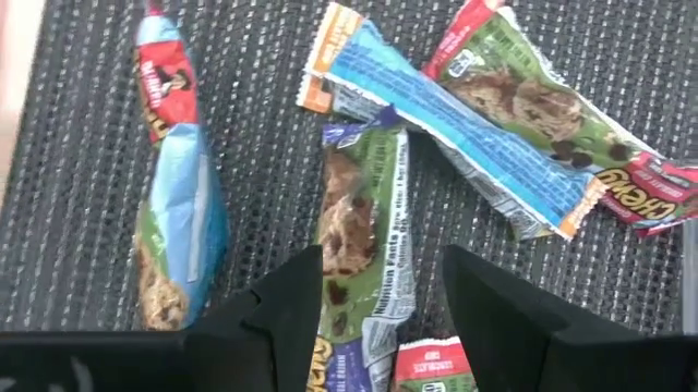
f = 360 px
> To grab the red-and-green Chewy bar seen at (536, 103) from the side while staying clear of the green-and-purple bar seen at (365, 240), approach from its right or left side, camera's view?
Right
> Which one, the green-and-purple bar seen at (365, 240) or the red-and-green Chewy bar seen at (536, 103), is not the leftmost of the two?
The red-and-green Chewy bar
